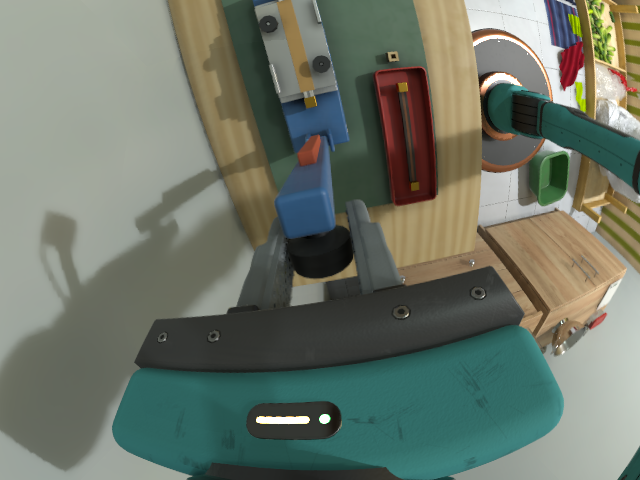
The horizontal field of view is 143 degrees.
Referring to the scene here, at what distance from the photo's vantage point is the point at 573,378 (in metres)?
0.769

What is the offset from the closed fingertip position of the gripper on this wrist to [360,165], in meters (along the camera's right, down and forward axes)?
(0.075, -0.128, 0.308)

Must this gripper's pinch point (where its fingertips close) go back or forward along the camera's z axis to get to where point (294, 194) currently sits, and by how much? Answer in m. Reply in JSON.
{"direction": "back", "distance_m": 0.056}

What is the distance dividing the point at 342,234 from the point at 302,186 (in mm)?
32

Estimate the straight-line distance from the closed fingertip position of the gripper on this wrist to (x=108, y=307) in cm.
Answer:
21.7

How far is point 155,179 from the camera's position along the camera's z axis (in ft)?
0.932

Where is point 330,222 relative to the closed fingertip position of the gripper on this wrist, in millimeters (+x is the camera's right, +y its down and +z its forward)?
(4, 4, -52)

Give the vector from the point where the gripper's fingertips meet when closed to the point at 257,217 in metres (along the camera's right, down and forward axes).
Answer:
(-0.133, -0.037, 0.381)

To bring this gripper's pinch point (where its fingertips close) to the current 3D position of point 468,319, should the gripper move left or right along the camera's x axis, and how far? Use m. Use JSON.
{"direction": "right", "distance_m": 0.034}

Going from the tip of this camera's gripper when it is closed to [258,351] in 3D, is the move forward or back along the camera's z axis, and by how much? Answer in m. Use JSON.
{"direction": "back", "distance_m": 0.095}

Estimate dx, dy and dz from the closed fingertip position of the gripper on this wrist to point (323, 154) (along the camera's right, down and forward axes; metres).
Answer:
(0.002, -0.050, 0.023)

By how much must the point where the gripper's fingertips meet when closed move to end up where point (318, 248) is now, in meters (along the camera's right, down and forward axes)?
(-0.001, 0.014, -0.038)

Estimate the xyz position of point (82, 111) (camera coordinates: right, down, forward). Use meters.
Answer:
(-0.243, -0.131, 0.158)

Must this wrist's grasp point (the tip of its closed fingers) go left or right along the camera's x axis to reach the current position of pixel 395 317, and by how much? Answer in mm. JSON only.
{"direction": "right", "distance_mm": 17}

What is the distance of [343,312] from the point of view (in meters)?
0.062

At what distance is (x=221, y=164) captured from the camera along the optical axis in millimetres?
466

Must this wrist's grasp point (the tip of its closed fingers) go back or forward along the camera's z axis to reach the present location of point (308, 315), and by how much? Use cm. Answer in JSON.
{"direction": "back", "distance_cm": 8.8}

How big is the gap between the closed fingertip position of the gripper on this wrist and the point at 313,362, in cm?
10.7

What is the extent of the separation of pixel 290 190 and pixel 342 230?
0.036 m

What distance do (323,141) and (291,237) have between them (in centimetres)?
19.8
